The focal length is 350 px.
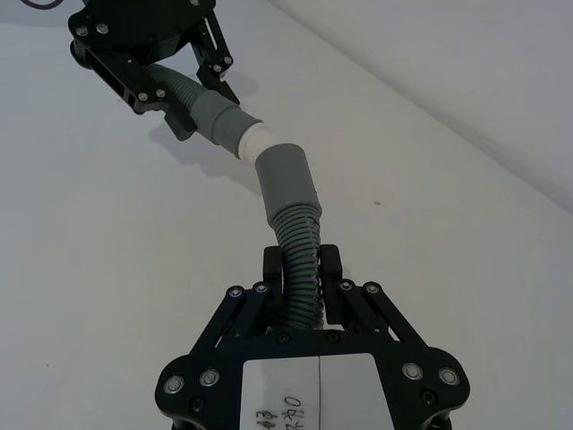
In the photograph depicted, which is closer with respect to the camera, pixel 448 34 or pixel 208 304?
pixel 208 304

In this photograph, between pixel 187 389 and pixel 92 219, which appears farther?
pixel 92 219

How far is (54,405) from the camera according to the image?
6.73 inches

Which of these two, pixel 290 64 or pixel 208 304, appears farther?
pixel 290 64

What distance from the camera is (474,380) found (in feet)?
0.630

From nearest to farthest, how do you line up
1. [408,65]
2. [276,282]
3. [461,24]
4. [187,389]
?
[187,389]
[276,282]
[461,24]
[408,65]

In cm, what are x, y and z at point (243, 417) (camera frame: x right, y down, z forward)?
(-1.2, 5.4, 9.3)

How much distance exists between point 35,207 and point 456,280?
293 mm

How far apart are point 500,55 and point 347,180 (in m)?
0.180

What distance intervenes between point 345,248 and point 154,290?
0.410ft

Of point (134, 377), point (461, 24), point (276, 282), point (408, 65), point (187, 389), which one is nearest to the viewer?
point (187, 389)

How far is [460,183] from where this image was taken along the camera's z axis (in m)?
0.289

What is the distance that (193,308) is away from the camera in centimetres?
20.7

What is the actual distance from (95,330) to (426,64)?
37.8 cm

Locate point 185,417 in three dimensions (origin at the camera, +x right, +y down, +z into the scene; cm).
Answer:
(-2.8, 5.6, 9.6)

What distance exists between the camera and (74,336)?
0.192 m

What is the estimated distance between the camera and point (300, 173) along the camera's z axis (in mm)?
172

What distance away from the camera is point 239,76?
0.369 m

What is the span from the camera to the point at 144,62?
0.199 meters

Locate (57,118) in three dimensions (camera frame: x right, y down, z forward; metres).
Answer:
(-0.202, -0.084, 0.305)

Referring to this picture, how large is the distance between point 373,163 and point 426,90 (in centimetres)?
14.6

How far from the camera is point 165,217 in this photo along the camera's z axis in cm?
24.7

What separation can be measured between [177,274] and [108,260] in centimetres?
4.6
